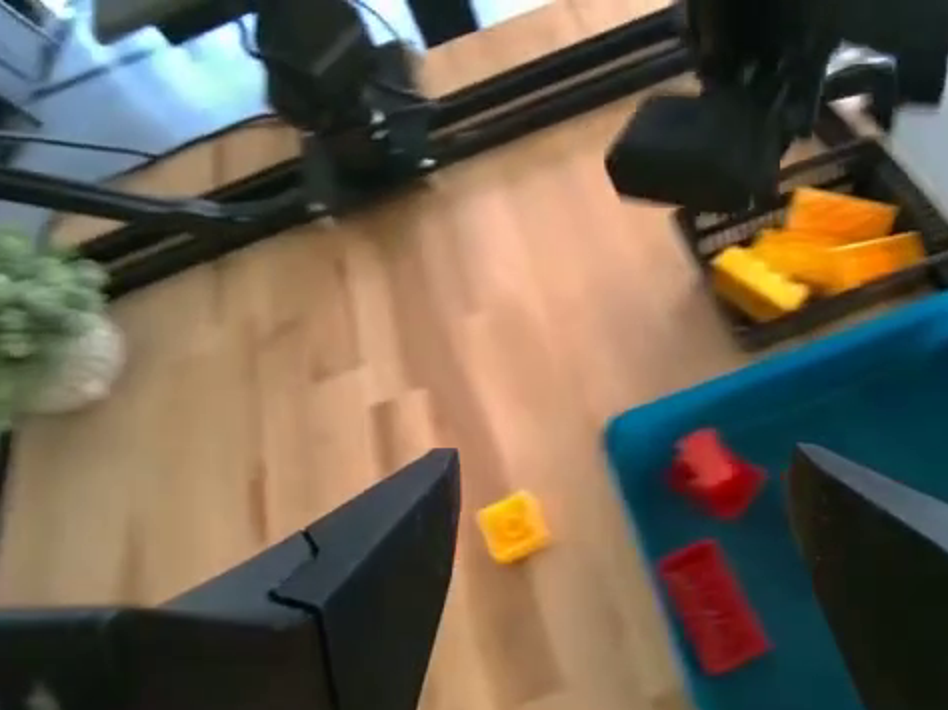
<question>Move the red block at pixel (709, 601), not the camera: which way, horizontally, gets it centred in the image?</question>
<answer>left</answer>
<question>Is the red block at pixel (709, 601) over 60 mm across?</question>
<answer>no</answer>
